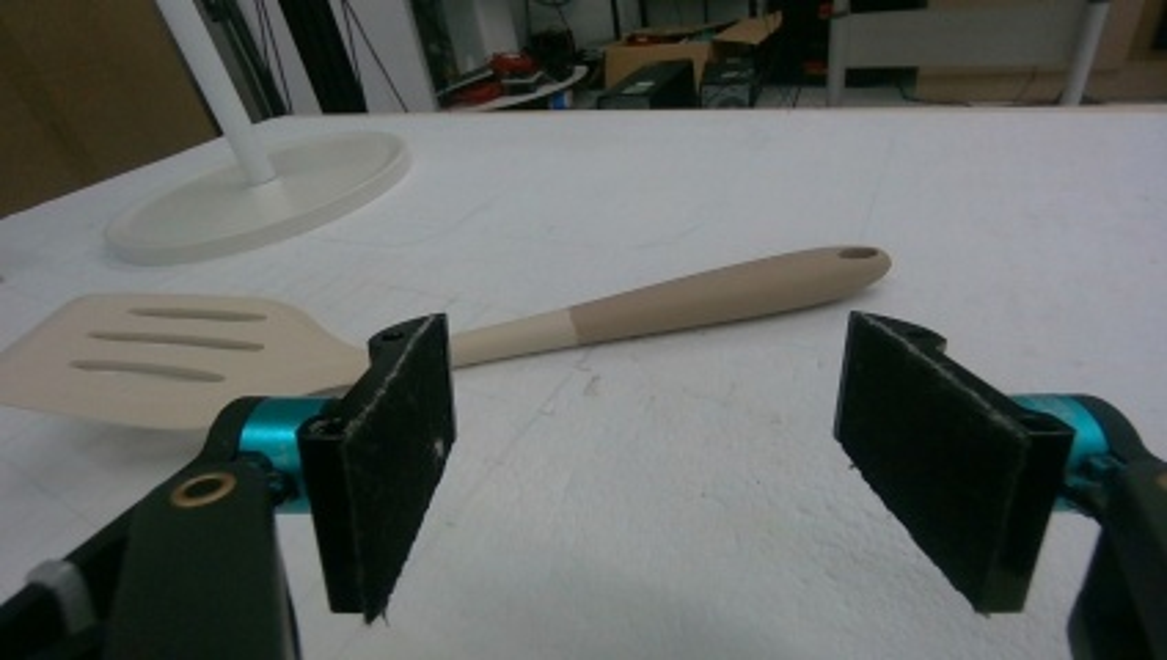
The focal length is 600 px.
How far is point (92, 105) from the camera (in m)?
1.50
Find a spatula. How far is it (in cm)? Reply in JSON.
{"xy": [136, 361], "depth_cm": 19.9}
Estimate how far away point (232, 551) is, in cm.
5.3
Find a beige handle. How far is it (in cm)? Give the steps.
Location: (783, 281)
Opposite edges: (666, 283), (675, 329)
Span in the image = sqrt((675 - 666)**2 + (329 - 283)**2) = 47 px
True span ~ 1.7 cm
Distance = focal length * true span / span in the image = 600 * 1.7 / 47 = 21.7 cm
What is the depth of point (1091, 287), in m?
0.20
